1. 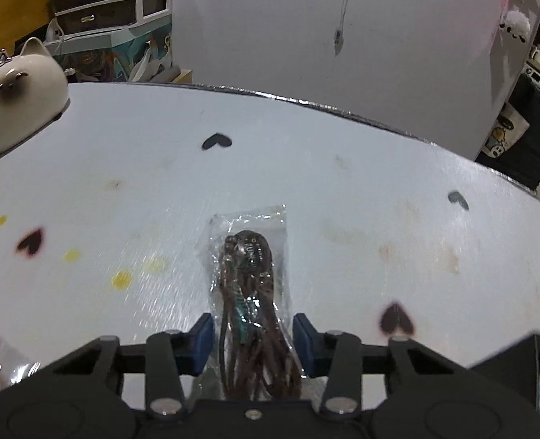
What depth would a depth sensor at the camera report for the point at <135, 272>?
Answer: 7.5 in
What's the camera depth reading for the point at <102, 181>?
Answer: 9.6 in
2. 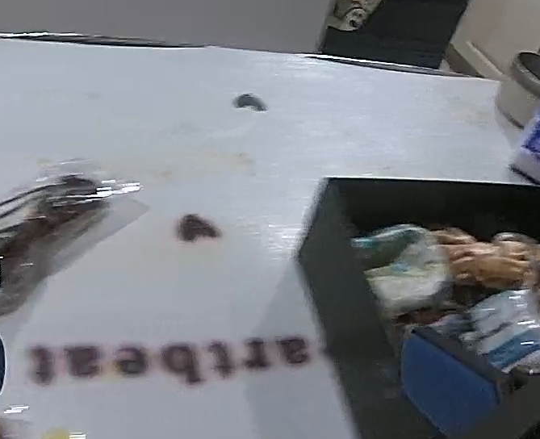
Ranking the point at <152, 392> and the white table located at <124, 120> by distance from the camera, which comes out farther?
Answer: The white table located at <124, 120>
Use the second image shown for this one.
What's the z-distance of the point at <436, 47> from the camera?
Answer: 59.7 in
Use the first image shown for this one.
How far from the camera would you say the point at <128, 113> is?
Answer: 12.7 in
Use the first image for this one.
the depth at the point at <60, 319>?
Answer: 6.2 in
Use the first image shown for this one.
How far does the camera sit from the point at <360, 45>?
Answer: 30.4 in
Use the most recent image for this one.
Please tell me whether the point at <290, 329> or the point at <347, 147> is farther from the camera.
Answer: The point at <347, 147>
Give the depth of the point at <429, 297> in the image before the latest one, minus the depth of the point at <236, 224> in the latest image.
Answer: -8.8 in
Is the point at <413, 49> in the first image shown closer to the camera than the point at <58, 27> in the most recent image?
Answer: Yes
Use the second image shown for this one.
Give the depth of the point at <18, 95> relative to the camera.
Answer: 18.2 in
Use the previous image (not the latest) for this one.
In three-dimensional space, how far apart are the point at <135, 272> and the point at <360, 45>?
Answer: 35.3 in
